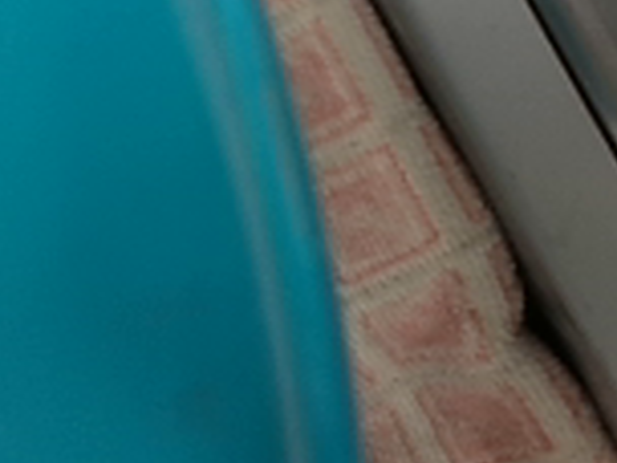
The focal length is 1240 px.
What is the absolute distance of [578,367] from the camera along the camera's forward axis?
0.643 ft

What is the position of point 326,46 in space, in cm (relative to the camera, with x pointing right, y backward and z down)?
(0.3, -18.2, -2.7)

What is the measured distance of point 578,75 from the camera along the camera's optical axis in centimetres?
16.7

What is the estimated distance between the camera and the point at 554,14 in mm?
166

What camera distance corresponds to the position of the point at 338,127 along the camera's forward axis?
0.186 m

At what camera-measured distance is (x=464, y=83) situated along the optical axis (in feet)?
0.554

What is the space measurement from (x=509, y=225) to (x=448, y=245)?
1.1 cm

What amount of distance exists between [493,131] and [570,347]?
1.57 inches

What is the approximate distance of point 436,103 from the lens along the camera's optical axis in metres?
0.181

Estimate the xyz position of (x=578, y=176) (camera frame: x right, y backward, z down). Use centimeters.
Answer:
(3.7, -17.1, -0.8)

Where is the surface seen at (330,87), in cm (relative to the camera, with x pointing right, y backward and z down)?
(0.3, -18.4, -2.1)

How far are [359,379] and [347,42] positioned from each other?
0.056 metres

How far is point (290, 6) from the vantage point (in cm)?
18.0

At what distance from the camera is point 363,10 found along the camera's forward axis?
0.181 m

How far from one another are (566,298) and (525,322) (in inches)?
0.84

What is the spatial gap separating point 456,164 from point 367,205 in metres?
0.015

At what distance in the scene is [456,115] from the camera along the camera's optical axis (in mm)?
176
